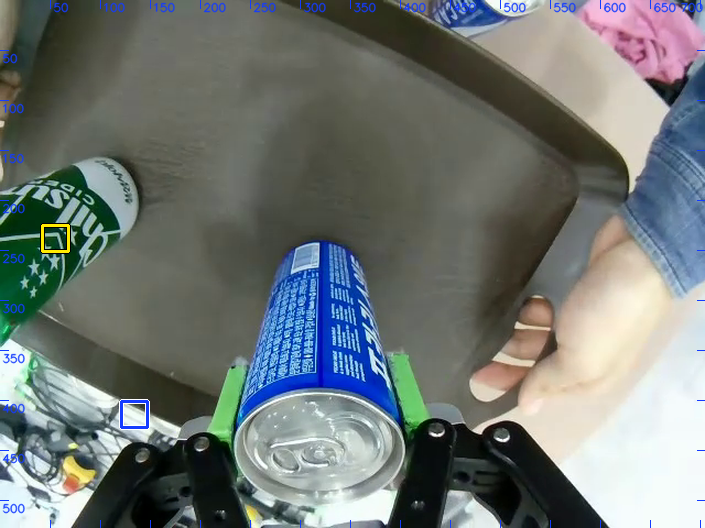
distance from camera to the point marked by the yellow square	13.2 cm
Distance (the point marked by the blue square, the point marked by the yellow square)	69.9 cm
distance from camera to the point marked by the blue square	68.3 cm
